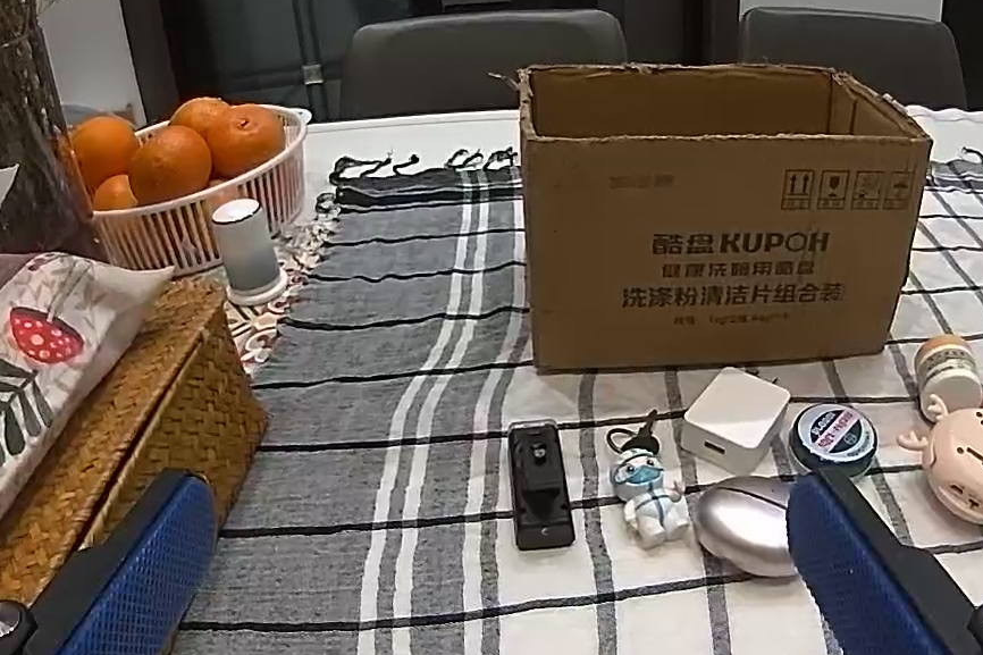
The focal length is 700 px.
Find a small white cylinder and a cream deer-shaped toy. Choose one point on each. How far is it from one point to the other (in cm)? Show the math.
Small white cylinder: at (245, 249), depth ≈ 49.4 cm
Cream deer-shaped toy: at (981, 467), depth ≈ 27.7 cm
Difference across the image ≈ 44.2 cm
Depth difference = 49.4 - 27.7 = 21.7 cm
Straight-line distance = √(difference across the image² + depth difference²) = √(44.2² + 21.7²) = 49.2 cm
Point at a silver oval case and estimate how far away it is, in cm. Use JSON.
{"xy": [742, 523], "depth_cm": 28.4}
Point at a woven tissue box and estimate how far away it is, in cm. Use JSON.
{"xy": [56, 470], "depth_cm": 24.3}
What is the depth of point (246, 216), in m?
0.487
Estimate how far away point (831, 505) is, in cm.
9.4
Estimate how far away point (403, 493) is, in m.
0.347
